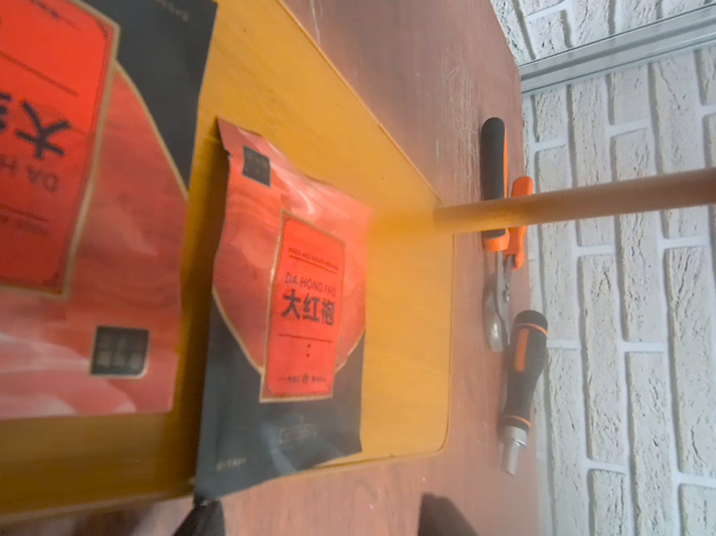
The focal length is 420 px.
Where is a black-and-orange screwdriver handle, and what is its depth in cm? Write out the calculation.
Location: (530, 333)
Edge pixels: (515, 469), (531, 310)
Size in the image = sqrt((531 - 515)^2 + (469 - 310)^2) = 160 px
Actual size: about 14.2 cm
Distance = focal length * actual size / size in the image = 420 * 14.2 / 160 = 37.3 cm
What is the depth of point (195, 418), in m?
0.104
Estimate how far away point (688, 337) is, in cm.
51.1
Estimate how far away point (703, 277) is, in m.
0.505
